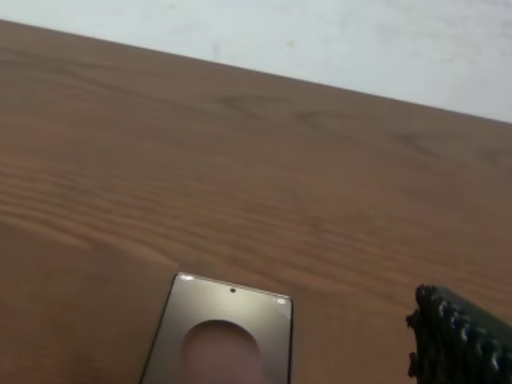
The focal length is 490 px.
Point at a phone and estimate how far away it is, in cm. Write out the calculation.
Position in the image: (219, 353)
Opposite edges: (155, 339), (290, 345)
Size in the image = sqrt((290 - 155)^2 + (345 - 339)^2) = 135 px
Physical size: about 7.9 cm
Depth = focal length * physical size / size in the image = 490 * 7.9 / 135 = 28.7 cm
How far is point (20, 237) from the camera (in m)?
0.32
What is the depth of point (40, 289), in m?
0.29
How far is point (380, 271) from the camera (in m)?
0.35
